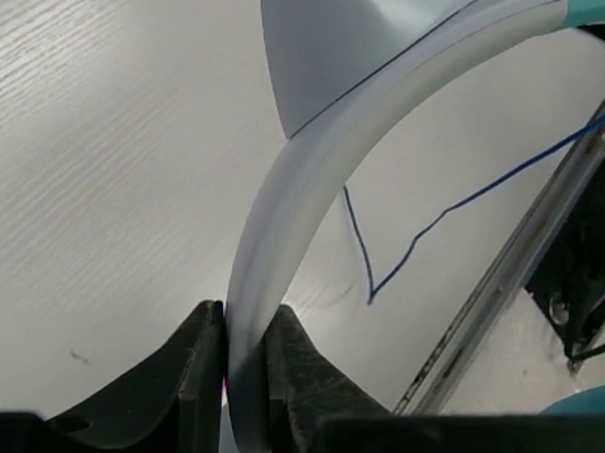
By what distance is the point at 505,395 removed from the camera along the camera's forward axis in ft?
1.591

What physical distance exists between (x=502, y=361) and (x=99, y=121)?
36.5 cm

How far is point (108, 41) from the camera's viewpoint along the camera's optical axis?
1.121ft

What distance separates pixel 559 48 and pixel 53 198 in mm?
503

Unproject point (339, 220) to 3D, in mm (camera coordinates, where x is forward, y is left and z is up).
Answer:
(418, -25, 4)

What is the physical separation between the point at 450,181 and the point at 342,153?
0.382 meters

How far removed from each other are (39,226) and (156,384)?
24.9 cm

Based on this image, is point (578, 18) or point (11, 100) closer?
point (578, 18)

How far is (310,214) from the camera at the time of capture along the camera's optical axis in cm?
12.2

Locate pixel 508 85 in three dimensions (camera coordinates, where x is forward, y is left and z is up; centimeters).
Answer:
(54.1, -18.4, 12.6)

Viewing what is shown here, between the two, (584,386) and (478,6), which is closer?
(478,6)

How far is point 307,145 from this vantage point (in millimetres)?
123

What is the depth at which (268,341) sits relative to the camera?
115 millimetres

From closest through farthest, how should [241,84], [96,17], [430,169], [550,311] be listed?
1. [96,17]
2. [241,84]
3. [430,169]
4. [550,311]

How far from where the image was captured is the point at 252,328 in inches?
4.88

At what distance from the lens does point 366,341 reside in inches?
16.42

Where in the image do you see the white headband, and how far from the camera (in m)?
(384, 78), 0.117 m

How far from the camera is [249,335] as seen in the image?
0.407ft
